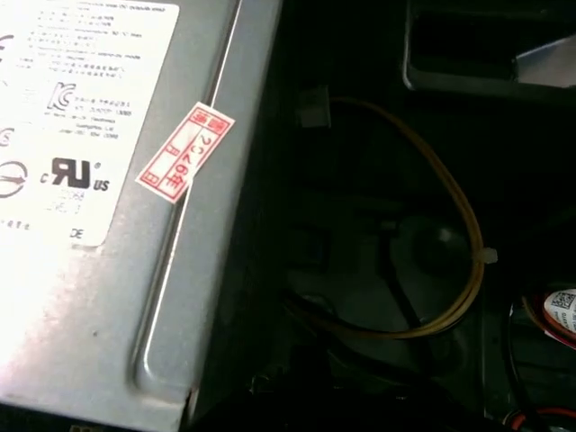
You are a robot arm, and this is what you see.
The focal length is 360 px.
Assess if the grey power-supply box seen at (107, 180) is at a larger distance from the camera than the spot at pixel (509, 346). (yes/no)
no
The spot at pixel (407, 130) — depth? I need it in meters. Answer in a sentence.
The camera is separated from the spot at pixel (407, 130) by 0.125 meters.
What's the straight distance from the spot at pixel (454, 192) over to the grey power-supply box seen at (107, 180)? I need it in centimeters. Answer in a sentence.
The distance separating the spot at pixel (454, 192) and the grey power-supply box seen at (107, 180) is roughly 10.9 centimeters.
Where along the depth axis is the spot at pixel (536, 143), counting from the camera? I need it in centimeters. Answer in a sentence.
The spot at pixel (536, 143) has a depth from the camera of 13.4 centimeters.
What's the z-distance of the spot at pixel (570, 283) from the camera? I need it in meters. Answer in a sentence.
The z-distance from the camera to the spot at pixel (570, 283) is 0.125 meters.
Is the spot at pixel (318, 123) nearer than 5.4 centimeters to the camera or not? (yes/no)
no
